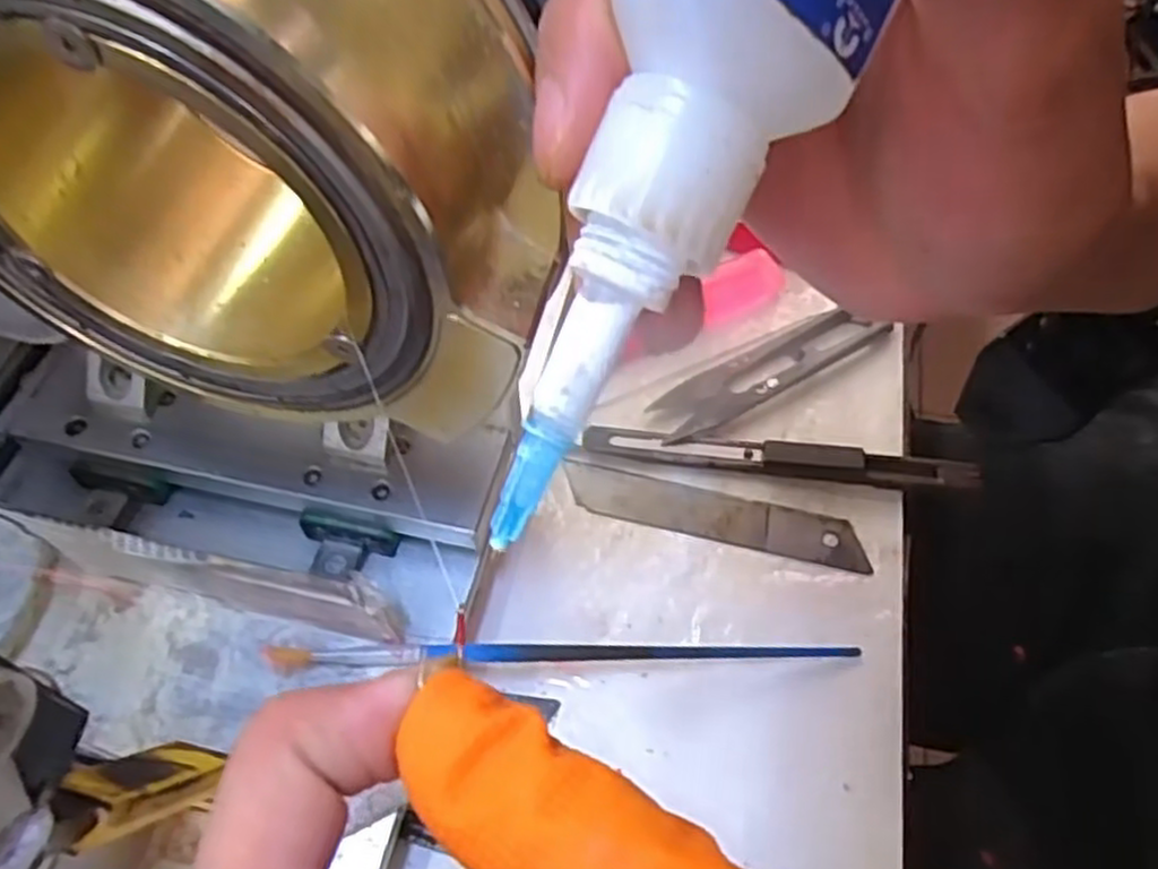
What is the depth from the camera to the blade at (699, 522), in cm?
27.0
